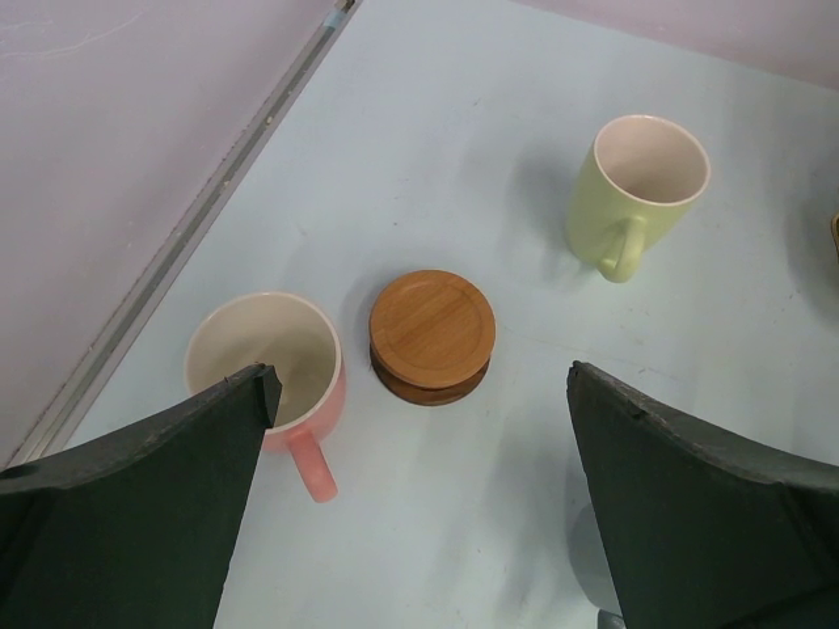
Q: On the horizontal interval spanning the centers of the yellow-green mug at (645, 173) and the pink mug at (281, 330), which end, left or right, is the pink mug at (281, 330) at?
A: left
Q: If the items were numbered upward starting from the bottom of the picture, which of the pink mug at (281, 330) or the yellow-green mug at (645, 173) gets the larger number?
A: the yellow-green mug
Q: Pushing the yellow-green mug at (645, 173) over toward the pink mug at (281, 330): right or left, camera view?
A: left
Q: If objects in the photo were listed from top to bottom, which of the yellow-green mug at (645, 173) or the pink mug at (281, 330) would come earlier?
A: the yellow-green mug
